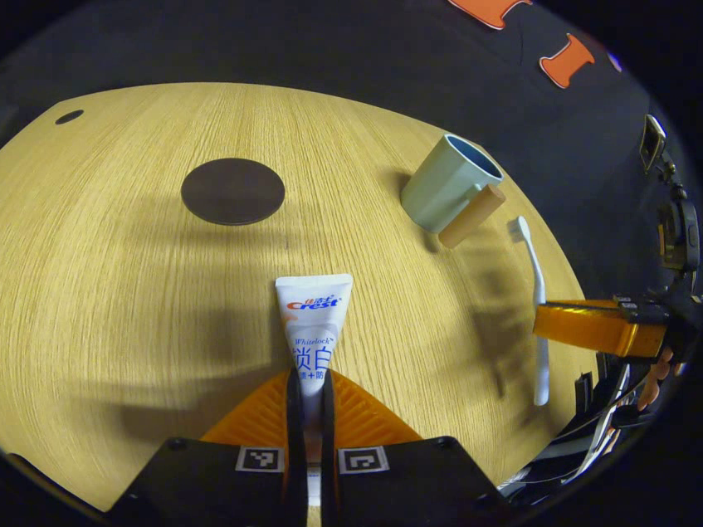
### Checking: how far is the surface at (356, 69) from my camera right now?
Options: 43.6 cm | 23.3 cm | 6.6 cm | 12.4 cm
43.6 cm

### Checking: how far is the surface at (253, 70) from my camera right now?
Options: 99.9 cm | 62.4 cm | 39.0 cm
39.0 cm

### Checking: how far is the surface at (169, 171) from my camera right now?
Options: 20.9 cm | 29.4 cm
20.9 cm

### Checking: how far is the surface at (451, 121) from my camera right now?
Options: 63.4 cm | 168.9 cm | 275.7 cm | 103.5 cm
63.4 cm

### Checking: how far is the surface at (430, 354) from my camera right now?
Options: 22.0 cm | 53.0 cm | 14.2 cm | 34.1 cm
22.0 cm

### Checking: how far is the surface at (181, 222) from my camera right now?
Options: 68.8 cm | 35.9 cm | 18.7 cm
18.7 cm

